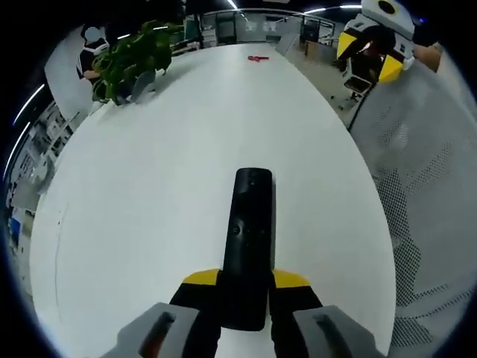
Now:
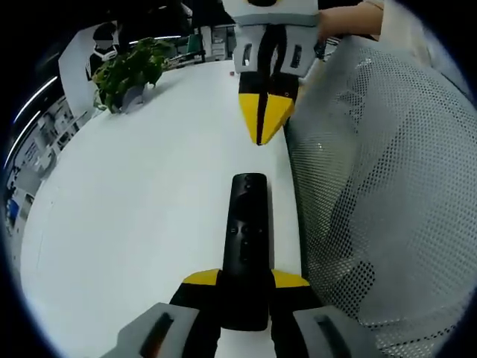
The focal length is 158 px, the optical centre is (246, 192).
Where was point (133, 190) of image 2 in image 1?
[206, 205]
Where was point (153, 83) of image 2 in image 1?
[164, 68]
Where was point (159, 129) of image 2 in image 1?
[201, 119]
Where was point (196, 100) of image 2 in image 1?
[231, 86]
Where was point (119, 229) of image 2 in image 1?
[205, 264]
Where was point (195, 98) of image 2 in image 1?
[228, 83]
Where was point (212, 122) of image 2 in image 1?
[272, 114]
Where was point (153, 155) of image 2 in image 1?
[215, 154]
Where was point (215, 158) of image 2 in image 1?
[304, 160]
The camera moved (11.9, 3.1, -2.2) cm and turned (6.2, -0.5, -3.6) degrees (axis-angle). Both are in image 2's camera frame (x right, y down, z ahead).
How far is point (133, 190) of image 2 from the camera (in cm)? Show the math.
Match in image 1: (206, 205)
Lens distortion: too large to triangulate
Depth ≈ 18.3 cm
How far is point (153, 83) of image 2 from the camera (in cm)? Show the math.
Match in image 1: (164, 68)
Lens distortion: too large to triangulate
Depth ≈ 45.1 cm
